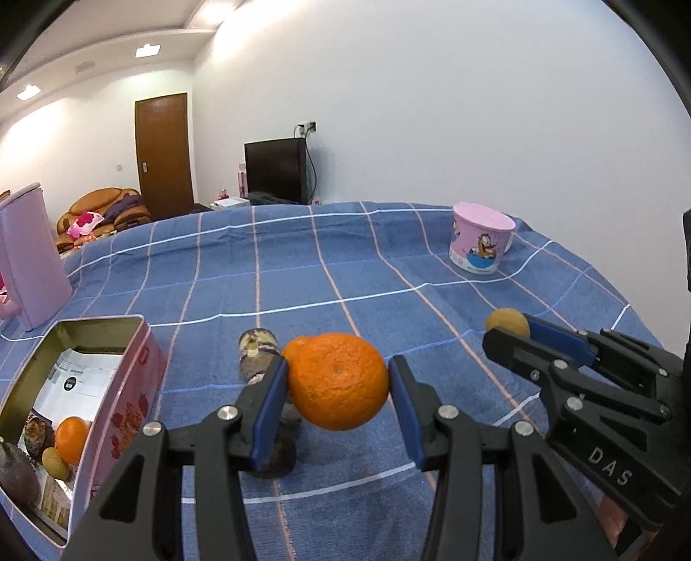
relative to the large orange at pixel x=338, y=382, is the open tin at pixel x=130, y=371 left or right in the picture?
Left

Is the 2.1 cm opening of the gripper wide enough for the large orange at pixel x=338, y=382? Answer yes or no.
No

